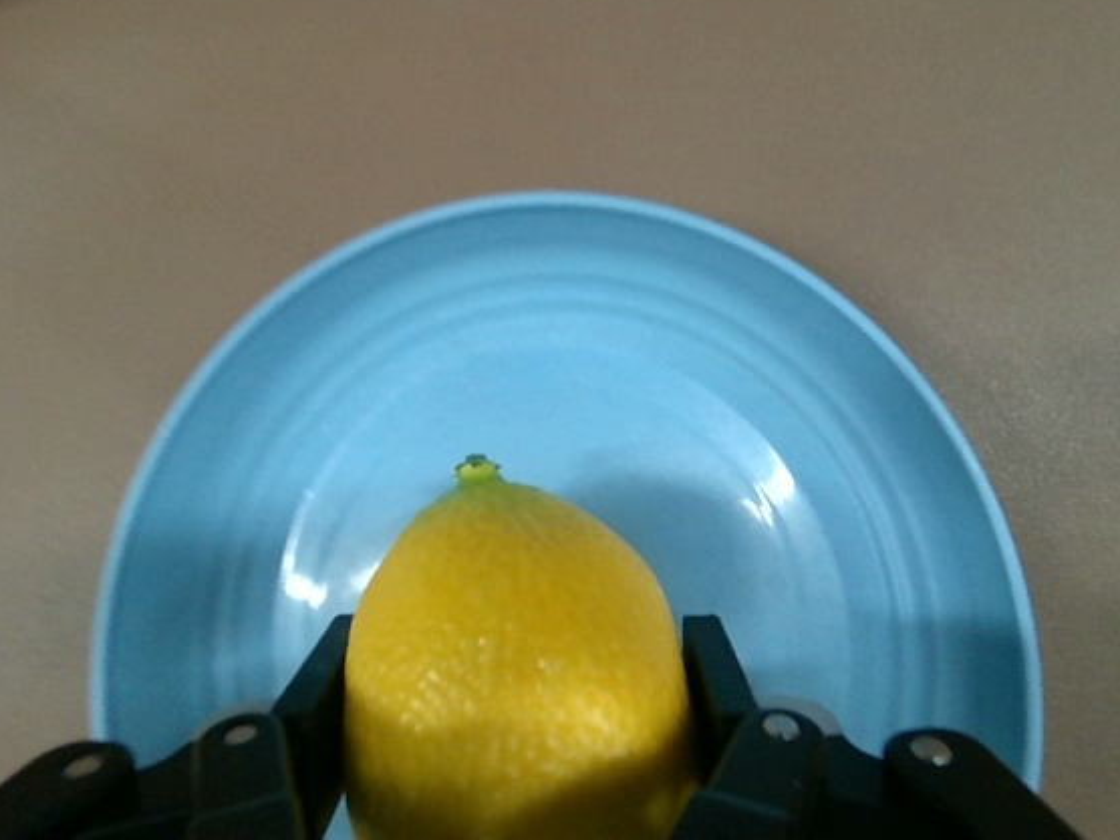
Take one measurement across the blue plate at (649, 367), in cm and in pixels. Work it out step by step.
Actual span: about 18.5 cm
Edge pixels: (139, 470), (991, 493)
Apparent span = sqrt((991 - 139)^2 + (493 - 470)^2) = 852 px
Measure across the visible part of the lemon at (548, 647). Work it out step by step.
Actual span: about 5.4 cm
Edge pixels: (349, 647), (677, 647)
Apparent span = 677 - 349 = 328 px
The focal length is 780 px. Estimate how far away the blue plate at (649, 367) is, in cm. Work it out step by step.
Distance = focal length * actual span / apparent span = 780 * 18.5 / 852 = 16.9 cm
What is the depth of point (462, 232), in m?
0.185
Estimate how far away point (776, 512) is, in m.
0.176
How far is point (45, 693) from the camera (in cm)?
20.4
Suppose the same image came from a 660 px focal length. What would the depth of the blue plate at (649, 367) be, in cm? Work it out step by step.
Distance = focal length * actual span / apparent span = 660 * 18.5 / 852 = 14.3 cm
